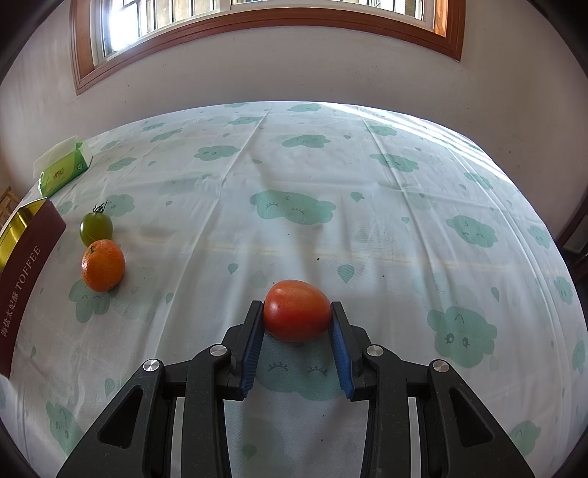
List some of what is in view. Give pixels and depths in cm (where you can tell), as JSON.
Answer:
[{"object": "red tomato", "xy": [297, 311], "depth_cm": 10.2}, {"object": "stem", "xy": [99, 209]}]

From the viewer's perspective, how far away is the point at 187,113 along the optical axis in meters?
0.414

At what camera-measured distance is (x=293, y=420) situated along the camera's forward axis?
8.9 cm

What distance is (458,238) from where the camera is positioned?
0.555 feet

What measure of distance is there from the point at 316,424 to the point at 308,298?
0.067 meters

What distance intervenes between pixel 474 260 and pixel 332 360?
153mm

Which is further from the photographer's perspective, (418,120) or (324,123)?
(418,120)

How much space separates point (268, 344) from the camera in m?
0.116

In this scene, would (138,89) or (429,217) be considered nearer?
(429,217)

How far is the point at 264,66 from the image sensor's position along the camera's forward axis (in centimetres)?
51.9

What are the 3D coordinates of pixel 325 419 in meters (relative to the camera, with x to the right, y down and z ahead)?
(0.016, 0.086, 0.089)

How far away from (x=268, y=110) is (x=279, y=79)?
300 mm

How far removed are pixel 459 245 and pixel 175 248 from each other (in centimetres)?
24.2

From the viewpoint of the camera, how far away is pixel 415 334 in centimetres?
11.7

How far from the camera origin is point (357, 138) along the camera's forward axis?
29.6 cm

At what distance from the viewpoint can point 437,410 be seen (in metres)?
0.045

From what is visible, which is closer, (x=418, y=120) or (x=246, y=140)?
(x=246, y=140)

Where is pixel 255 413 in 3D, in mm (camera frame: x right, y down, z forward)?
(-20, 83, 91)
